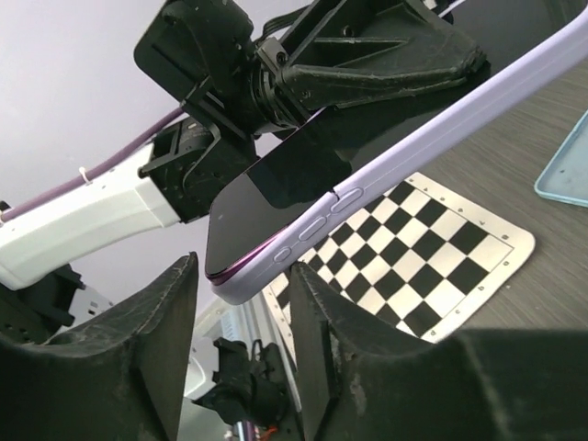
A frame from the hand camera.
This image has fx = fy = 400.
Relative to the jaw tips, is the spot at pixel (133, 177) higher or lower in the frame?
In the frame, the spot at pixel (133, 177) appears higher than the jaw tips.
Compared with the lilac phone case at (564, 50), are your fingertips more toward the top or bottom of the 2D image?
The fingertips are nearer the bottom of the 2D image than the lilac phone case at (564, 50).
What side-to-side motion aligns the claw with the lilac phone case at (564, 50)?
The lateral move that lines the hand up with the lilac phone case at (564, 50) is 9.0 centimeters to the right.
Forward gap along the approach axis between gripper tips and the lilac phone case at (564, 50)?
Along the tool axis, the lilac phone case at (564, 50) sits beyond the tool tip by 2.4 centimeters.
